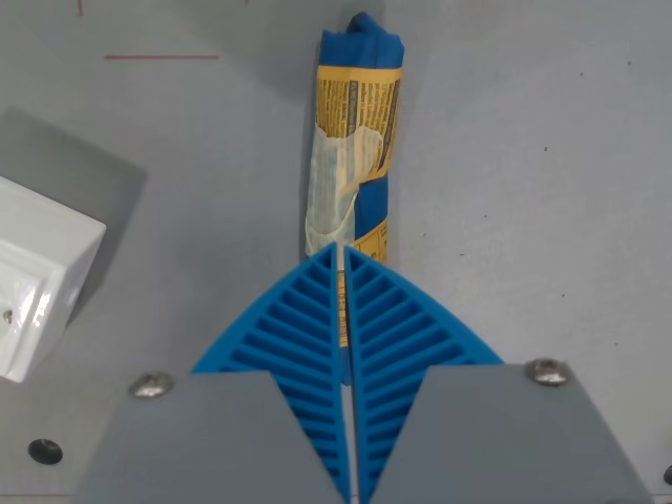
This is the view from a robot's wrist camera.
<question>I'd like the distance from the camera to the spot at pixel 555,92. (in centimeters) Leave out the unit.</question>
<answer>26.4</answer>
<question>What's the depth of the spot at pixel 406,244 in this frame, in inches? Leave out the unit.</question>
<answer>11.5</answer>
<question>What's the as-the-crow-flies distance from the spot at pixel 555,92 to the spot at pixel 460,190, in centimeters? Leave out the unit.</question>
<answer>5.5</answer>
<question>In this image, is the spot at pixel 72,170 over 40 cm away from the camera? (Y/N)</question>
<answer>N</answer>
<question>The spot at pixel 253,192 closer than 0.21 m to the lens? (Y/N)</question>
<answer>N</answer>
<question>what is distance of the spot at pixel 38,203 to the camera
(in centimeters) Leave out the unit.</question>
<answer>27.4</answer>
